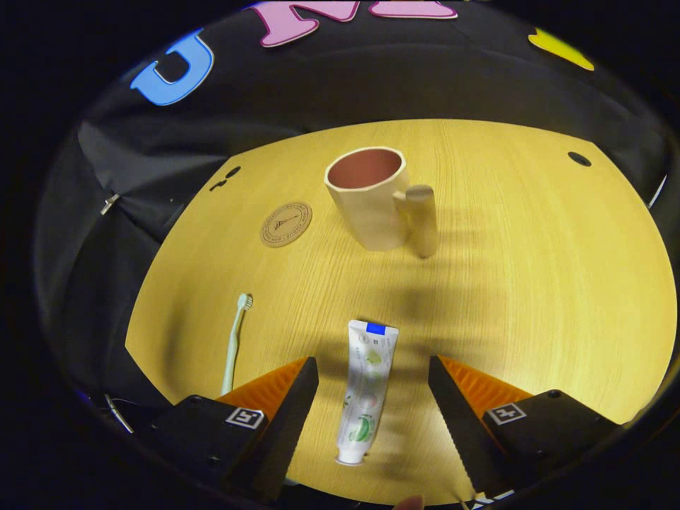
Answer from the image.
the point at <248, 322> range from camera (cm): 25.6
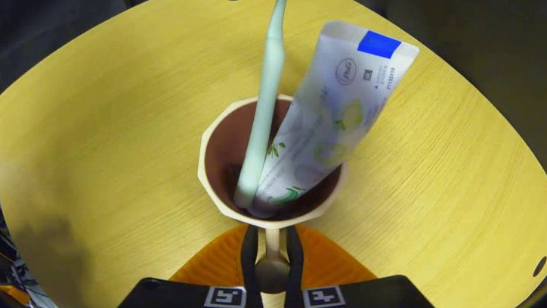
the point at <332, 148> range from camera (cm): 9.6
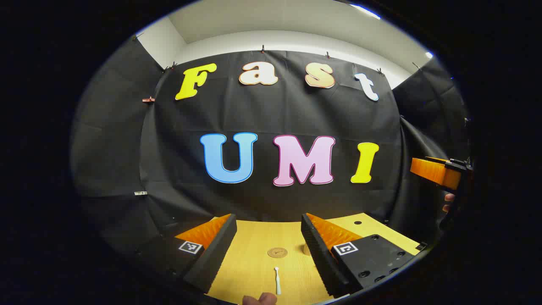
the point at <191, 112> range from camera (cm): 71.2
